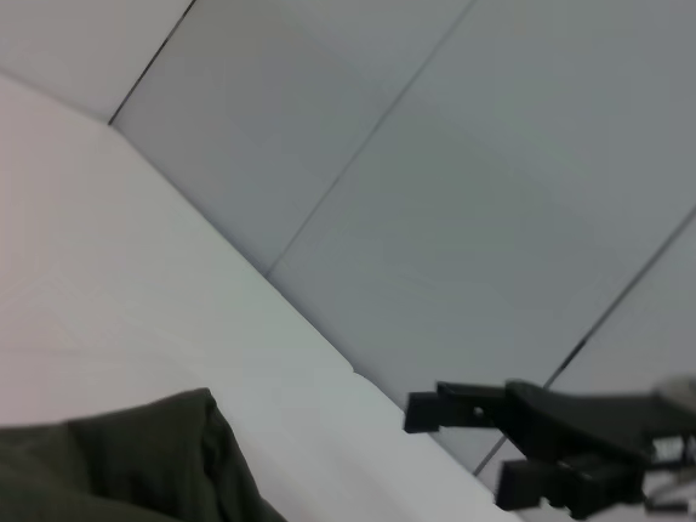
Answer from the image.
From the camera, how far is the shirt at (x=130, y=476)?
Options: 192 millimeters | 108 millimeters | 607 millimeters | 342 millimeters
342 millimeters
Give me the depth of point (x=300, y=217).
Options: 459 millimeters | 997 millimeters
997 millimeters
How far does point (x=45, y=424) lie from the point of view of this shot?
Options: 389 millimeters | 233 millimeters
389 millimeters
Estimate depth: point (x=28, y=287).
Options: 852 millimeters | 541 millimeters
541 millimeters
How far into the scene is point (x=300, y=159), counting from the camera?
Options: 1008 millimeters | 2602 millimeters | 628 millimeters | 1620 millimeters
1008 millimeters
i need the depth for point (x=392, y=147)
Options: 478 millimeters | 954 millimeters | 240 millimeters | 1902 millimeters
954 millimeters
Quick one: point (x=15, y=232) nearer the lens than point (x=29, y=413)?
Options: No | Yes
No
